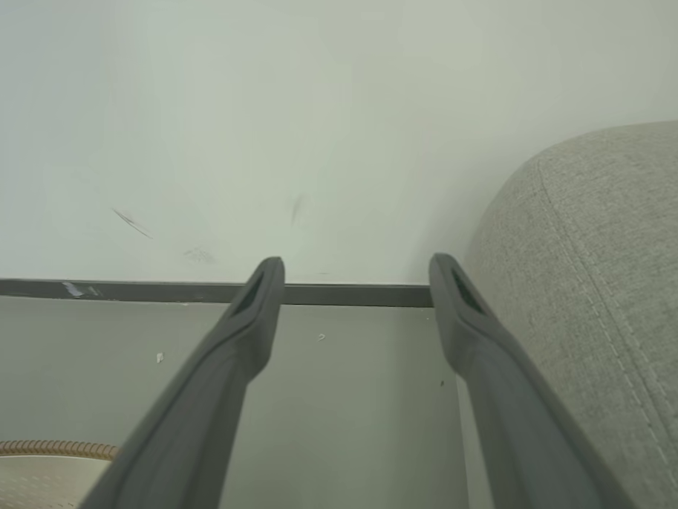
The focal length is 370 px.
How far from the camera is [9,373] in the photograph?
1.831 ft

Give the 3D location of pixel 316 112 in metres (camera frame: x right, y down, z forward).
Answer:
(-0.022, -0.145, 0.377)

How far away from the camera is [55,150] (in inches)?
17.96

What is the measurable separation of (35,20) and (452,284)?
48.2cm

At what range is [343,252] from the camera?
1.664 ft

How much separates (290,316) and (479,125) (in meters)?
0.373

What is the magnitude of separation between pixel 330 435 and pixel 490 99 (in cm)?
40.0

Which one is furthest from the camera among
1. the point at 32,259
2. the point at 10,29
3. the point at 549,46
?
the point at 32,259

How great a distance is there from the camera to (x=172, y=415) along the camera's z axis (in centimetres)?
6.3

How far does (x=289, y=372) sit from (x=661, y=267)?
43.8cm

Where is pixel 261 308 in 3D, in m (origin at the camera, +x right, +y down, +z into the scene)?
(-0.018, 0.013, 0.088)

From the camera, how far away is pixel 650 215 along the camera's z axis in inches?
6.42

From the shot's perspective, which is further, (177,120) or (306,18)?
(177,120)

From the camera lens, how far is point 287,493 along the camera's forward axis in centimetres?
39.8

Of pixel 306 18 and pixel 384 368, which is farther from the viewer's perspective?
pixel 384 368

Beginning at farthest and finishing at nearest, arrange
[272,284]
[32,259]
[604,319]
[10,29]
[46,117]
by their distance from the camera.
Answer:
[32,259], [46,117], [10,29], [604,319], [272,284]

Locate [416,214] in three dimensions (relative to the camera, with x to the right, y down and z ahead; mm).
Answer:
(93, -48, 447)

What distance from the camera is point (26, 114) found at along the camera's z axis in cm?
42.6

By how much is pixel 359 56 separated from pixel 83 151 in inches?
14.08

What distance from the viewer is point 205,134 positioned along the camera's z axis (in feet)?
1.354

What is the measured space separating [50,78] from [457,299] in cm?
49.9

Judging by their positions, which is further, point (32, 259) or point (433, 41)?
point (32, 259)

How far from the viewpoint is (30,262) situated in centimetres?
62.6
